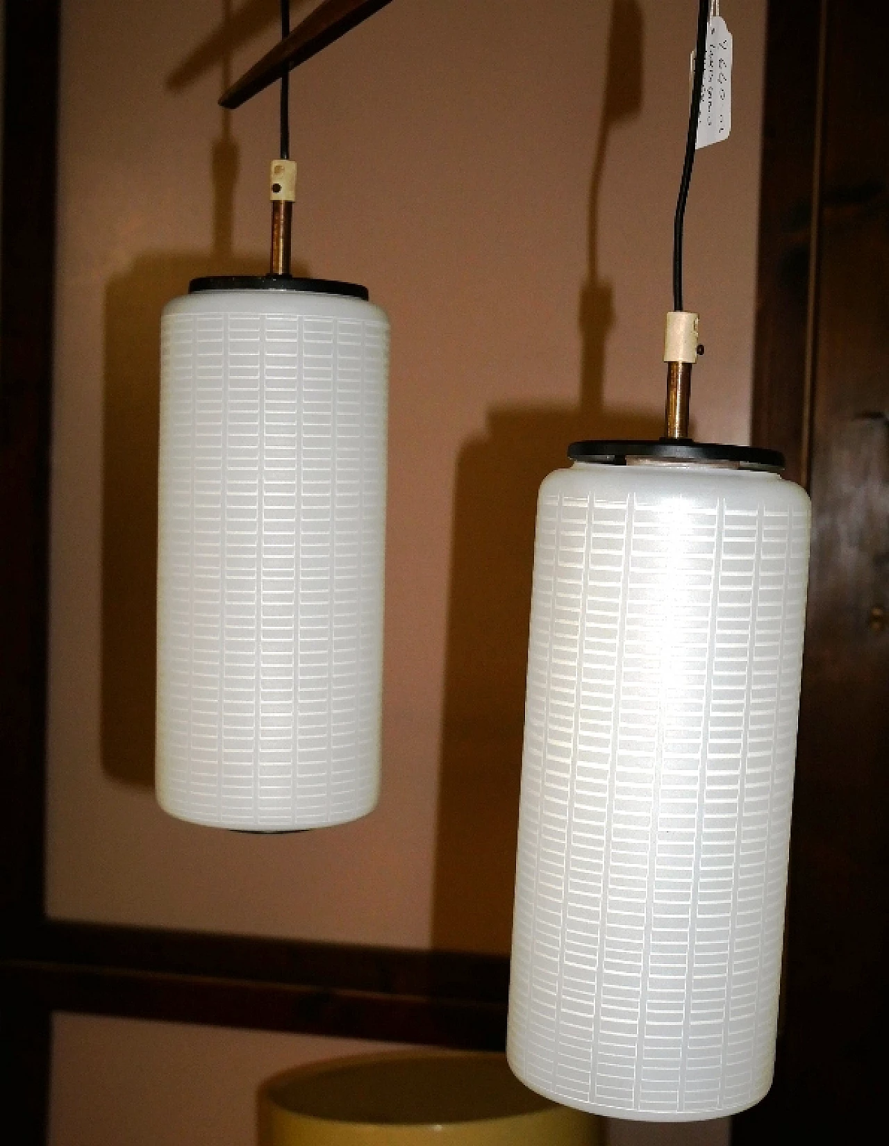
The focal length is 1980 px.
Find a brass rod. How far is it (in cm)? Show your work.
Pixel: (280, 236)
Endpoints: (280, 274), (282, 199)
Apparent span = √((282 − 280)² + (274 − 199)²) = 75 px
Real span ≈ 3.5 cm
Depth = focal length × real span / apparent span = 1980 × 3.5 / 75 = 92.4 cm
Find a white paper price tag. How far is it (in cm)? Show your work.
Pixel: (716, 85)
Endpoints: (712, 142), (717, 5)
Apparent span = √((717 − 712)² + (142 − 5)²) = 137 px
Real span ≈ 6.3 cm
Depth = focal length × real span / apparent span = 1980 × 6.3 / 137 = 91.1 cm
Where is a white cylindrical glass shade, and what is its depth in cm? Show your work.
Pixel: (659, 789)
Endpoints: (640, 1119), (677, 468)
Apparent span = √((677 − 640)² + (1119 − 468)²) = 652 px
Real span ≈ 25.1 cm
Depth = focal length × real span / apparent span = 1980 × 25.1 / 652 = 76.2 cm
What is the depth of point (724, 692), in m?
0.752
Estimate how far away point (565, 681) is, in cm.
76.9
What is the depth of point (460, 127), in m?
1.306
